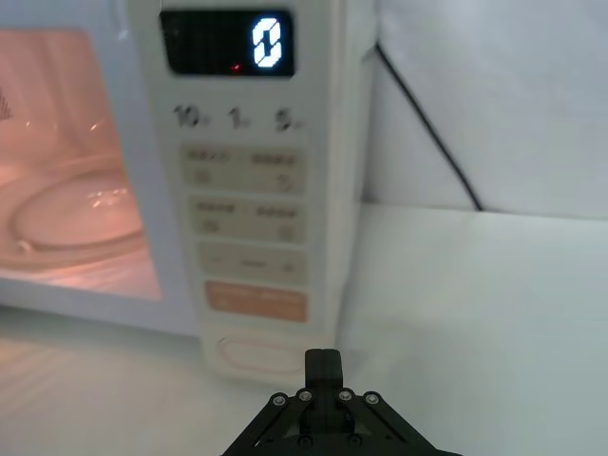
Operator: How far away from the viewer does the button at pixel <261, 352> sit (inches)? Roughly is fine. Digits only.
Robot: 9
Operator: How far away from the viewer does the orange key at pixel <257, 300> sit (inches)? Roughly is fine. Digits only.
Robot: 8
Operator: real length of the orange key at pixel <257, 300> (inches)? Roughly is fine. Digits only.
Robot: 2
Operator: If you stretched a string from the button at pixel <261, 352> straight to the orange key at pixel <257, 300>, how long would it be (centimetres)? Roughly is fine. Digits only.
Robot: 4
